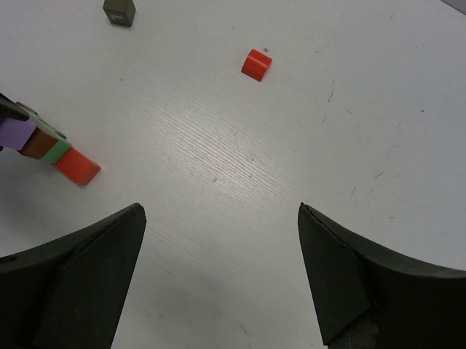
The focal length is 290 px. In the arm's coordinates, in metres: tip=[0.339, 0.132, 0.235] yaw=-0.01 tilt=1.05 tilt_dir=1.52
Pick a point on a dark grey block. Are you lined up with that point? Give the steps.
Dark grey block: at (119, 11)
Going straight down, the gripper lands at: (215, 219)
Error right in the image ≈ -0.129 m
Error up in the image ≈ 0.262 m
Image right, in the arm's axes = (cos(yaw), sin(yaw)) = (cos(-0.01), sin(-0.01)) = (1.000, -0.010)
Image up, in the arm's axes = (-sin(yaw), cos(yaw)) = (0.010, 1.000)
Move = error right × image right + error up × image up = -0.129 × (1.000, -0.010) + 0.262 × (0.010, 1.000) = (-0.126, 0.263) m
New position = tip + move = (0.339, 0.132) + (-0.126, 0.263) = (0.213, 0.395) m
Length of the move = √((-0.126)² + 0.263²) = 0.292 m
Lined up (within 0.02 m)? 0.292 ≥ 0.02, so no
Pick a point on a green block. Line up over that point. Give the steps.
Green block: at (55, 151)
Going straight down, the gripper lands at: (215, 219)
Error right in the image ≈ -0.182 m
Error up in the image ≈ 0.072 m
Image right, in the arm's axes = (cos(yaw), sin(yaw)) = (cos(-0.01), sin(-0.01)) = (1.000, -0.010)
Image up, in the arm's axes = (-sin(yaw), cos(yaw)) = (0.010, 1.000)
Move = error right × image right + error up × image up = -0.182 × (1.000, -0.010) + 0.072 × (0.010, 1.000) = (-0.181, 0.074) m
New position = tip + move = (0.339, 0.132) + (-0.181, 0.074) = (0.158, 0.206) m
Length of the move = √((-0.181)² + 0.074²) = 0.196 m
Lined up already (within 0.02 m)? 0.196 ≥ 0.02, so no
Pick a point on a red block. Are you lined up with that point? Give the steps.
Red block: at (76, 167)
Going straight down, the gripper lands at: (215, 219)
Error right in the image ≈ -0.167 m
Error up in the image ≈ 0.058 m
Image right, in the arm's axes = (cos(yaw), sin(yaw)) = (cos(-0.01), sin(-0.01)) = (1.000, -0.010)
Image up, in the arm's axes = (-sin(yaw), cos(yaw)) = (0.010, 1.000)
Move = error right × image right + error up × image up = -0.167 × (1.000, -0.010) + 0.058 × (0.010, 1.000) = (-0.166, 0.060) m
New position = tip + move = (0.339, 0.132) + (-0.166, 0.060) = (0.173, 0.192) m
Length of the move = √((-0.166)² + 0.060²) = 0.177 m
Lined up (within 0.02 m)? 0.177 ≥ 0.02, so no
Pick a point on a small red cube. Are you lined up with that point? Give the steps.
Small red cube: at (256, 64)
Going straight down, the gripper lands at: (215, 219)
Error right in the image ≈ 0.050 m
Error up in the image ≈ 0.206 m
Image right, in the arm's axes = (cos(yaw), sin(yaw)) = (cos(-0.01), sin(-0.01)) = (1.000, -0.010)
Image up, in the arm's axes = (-sin(yaw), cos(yaw)) = (0.010, 1.000)
Move = error right × image right + error up × image up = 0.050 × (1.000, -0.010) + 0.206 × (0.010, 1.000) = (0.052, 0.205) m
New position = tip + move = (0.339, 0.132) + (0.052, 0.205) = (0.391, 0.337) m
Length of the move = √(0.052² + 0.205²) = 0.211 m
Lined up (within 0.02 m)? 0.211 ≥ 0.02, so no
